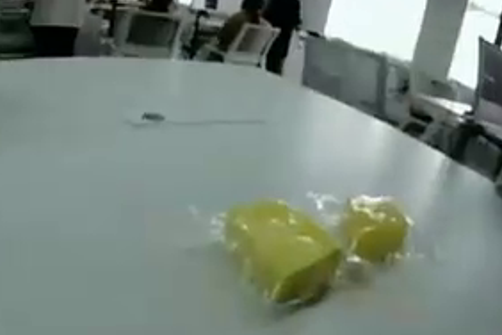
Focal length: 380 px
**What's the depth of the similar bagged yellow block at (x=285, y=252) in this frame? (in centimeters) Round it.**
About 29 cm from the camera.

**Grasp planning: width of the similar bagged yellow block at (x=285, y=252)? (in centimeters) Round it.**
Somewhere near 10 cm.

